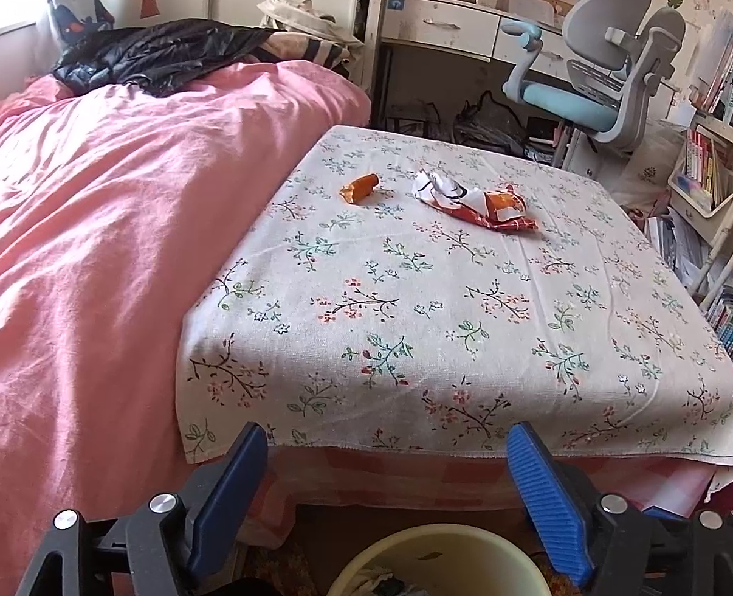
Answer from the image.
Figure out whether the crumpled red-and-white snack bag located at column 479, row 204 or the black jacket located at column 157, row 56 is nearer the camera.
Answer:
crumpled red-and-white snack bag
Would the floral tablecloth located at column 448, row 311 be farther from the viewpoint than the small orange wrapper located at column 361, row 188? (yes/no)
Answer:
No
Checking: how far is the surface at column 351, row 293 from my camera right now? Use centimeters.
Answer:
26.5
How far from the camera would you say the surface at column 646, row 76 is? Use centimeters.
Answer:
60.6
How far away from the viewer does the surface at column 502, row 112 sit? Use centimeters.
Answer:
160.7
